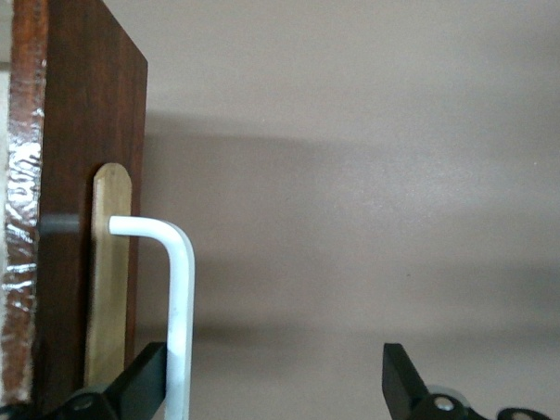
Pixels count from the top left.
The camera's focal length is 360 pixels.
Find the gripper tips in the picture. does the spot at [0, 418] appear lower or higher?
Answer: lower
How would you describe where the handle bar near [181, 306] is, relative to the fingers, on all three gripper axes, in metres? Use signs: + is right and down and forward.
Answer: [-0.036, -0.033, -0.020]
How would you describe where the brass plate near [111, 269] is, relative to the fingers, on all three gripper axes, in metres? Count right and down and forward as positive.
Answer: [-0.068, -0.045, -0.011]
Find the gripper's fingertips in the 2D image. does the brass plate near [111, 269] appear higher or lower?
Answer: higher
